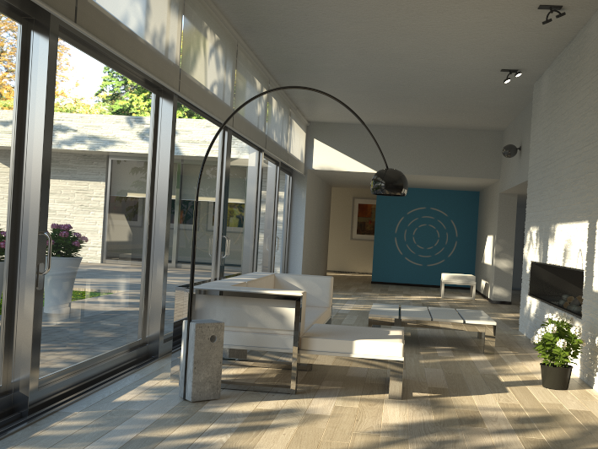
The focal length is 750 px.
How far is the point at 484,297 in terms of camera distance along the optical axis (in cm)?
1421

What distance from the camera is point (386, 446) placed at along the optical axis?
3747 millimetres

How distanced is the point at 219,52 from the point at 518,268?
12.1 metres

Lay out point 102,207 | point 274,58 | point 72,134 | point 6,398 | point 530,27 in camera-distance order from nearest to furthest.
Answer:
point 6,398, point 72,134, point 102,207, point 530,27, point 274,58

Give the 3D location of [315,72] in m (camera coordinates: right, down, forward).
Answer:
(0.21, -1.89, 9.32)

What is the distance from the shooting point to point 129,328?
18.4ft

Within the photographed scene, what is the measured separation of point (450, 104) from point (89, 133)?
7.14 meters

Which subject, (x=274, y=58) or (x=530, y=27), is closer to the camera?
(x=530, y=27)

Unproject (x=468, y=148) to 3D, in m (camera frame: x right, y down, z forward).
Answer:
(3.00, -1.34, 13.12)

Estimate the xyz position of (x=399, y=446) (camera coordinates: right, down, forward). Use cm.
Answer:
(51, 112, 376)

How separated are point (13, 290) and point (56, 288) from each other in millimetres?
346

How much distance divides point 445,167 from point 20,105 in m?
9.98

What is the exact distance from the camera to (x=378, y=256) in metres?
16.7

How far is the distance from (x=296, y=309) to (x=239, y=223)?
3.98m

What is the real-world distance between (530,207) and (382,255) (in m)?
7.94

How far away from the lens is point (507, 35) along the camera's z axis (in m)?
7.10

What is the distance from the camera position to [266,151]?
384 inches

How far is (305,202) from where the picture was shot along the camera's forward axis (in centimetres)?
1350

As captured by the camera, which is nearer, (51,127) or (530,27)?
(51,127)

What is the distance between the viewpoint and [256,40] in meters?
7.97

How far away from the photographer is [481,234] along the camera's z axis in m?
15.6

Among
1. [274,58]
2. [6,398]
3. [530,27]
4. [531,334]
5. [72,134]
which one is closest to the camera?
[6,398]
